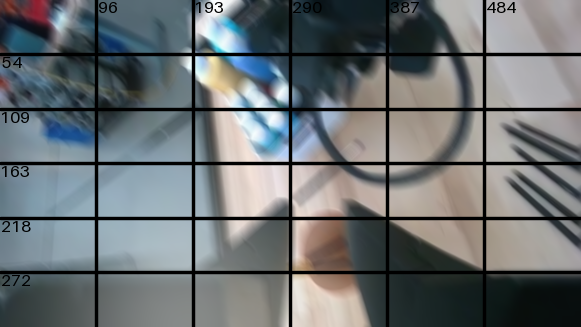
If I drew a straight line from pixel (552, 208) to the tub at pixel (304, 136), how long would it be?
Roughly 280 mm in a straight line.
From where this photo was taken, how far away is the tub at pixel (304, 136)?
I'd say 411 mm.
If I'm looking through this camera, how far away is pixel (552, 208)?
279 mm, roughly.
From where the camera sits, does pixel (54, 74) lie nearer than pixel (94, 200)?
Yes.
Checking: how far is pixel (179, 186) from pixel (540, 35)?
Around 2200 mm.
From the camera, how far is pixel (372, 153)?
I'd say 399 mm.
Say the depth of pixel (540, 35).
That's 303 mm.
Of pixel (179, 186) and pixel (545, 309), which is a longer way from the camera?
Pixel (179, 186) is more distant.
